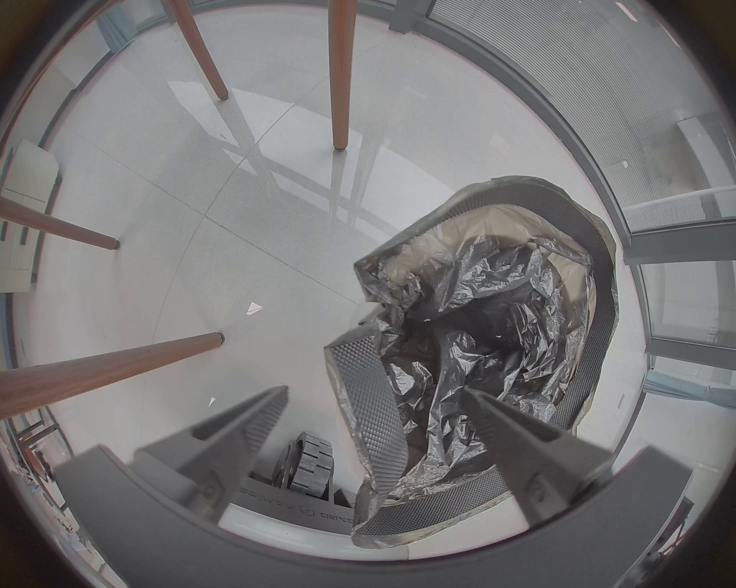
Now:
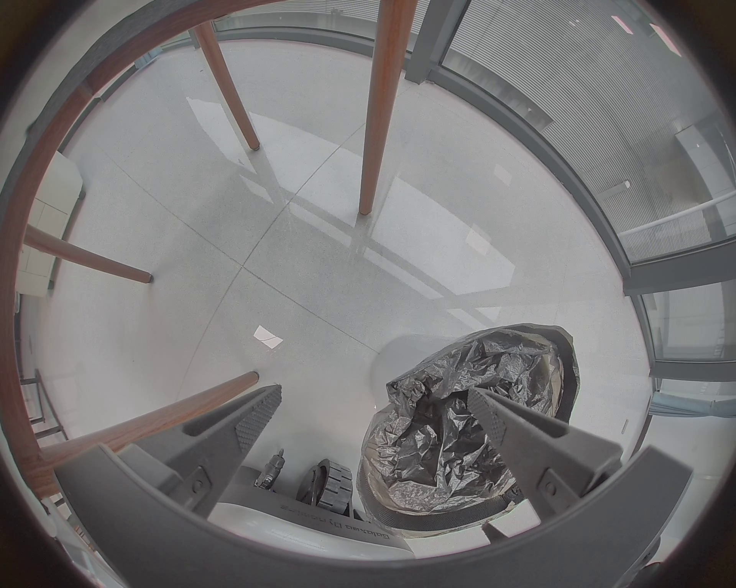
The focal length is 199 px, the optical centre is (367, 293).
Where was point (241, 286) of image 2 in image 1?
[203, 237]
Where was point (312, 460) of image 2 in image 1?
[290, 434]
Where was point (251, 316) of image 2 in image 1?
[213, 269]
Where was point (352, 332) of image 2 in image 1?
[327, 280]
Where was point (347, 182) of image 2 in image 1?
[321, 119]
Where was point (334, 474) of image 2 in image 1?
[310, 449]
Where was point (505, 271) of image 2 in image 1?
hidden
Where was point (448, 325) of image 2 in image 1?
hidden
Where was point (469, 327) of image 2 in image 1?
hidden
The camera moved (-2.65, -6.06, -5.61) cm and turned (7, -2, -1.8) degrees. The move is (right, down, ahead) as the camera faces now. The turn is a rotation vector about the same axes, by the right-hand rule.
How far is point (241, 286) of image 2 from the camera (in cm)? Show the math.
In image 1: (203, 237)
Lens distortion: too large to triangulate
Estimated depth ≈ 37.6 cm
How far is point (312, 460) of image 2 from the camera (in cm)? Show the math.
In image 1: (290, 434)
Lens distortion: too large to triangulate
Estimated depth ≈ 35.5 cm
